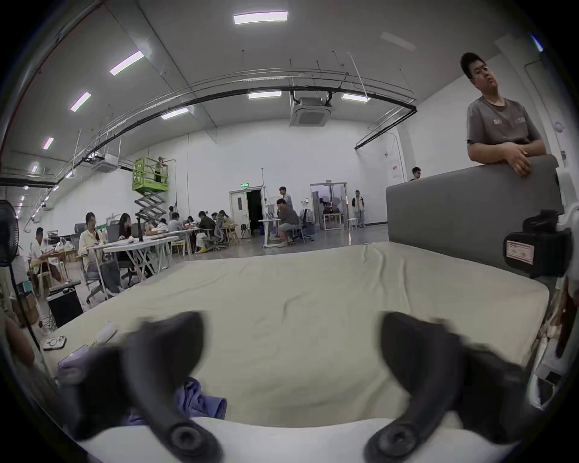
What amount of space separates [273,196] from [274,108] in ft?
12.54

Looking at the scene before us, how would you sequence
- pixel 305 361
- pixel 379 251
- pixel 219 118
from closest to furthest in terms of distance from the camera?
pixel 305 361, pixel 379 251, pixel 219 118

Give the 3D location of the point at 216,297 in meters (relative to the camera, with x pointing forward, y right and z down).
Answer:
(0.666, -0.318, 0.283)

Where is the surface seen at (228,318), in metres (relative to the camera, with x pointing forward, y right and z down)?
(0.508, -0.208, 0.291)

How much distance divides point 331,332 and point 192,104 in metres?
4.69

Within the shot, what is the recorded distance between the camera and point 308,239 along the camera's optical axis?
5.51 metres

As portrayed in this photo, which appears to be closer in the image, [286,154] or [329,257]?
[329,257]

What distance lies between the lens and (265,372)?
283mm

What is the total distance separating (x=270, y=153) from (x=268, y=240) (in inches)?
166.73

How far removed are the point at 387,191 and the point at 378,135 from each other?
225.51 inches

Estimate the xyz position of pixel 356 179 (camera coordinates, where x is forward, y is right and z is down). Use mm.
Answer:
(7306, 3054, -2412)

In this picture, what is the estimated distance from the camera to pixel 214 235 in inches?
180.83

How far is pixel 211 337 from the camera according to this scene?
0.40 m

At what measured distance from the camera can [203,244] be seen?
4.53m

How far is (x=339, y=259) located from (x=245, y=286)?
614 millimetres

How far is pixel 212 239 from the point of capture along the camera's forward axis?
4.57 metres

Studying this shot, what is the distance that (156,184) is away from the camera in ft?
17.94

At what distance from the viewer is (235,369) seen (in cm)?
29.1

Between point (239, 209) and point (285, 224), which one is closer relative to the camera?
point (285, 224)

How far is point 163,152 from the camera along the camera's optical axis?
20.822ft

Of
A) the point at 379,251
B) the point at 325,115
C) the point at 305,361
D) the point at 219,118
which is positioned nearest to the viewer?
the point at 305,361

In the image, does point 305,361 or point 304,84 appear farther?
point 304,84

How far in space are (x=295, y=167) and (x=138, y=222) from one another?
6758 mm
